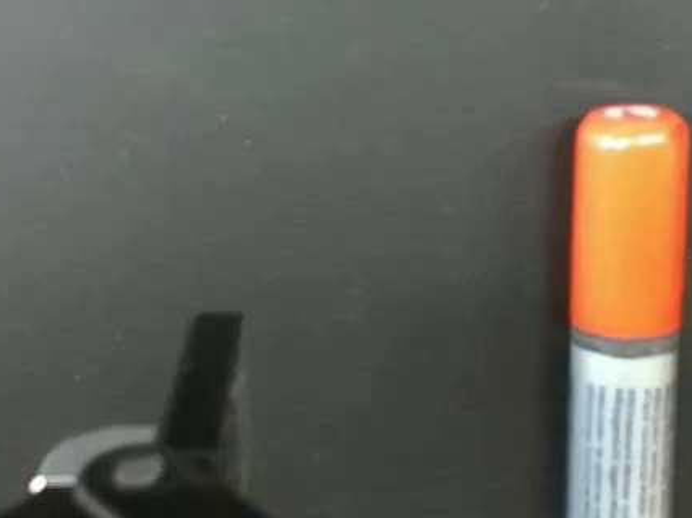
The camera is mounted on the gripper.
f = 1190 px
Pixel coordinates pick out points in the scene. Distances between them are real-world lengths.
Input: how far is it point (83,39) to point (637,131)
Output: They're about 9.2 centimeters apart.
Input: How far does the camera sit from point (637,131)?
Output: Point (637,131) sits about 19.1 centimeters away.
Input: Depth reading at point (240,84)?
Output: It's about 19.8 centimeters away.
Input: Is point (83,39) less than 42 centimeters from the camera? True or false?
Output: true
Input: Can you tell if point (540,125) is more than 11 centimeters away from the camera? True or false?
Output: true
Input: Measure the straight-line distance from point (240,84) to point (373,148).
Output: Roughly 2.5 centimeters in a straight line.
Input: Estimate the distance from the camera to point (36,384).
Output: Roughly 21.1 centimeters from the viewpoint.
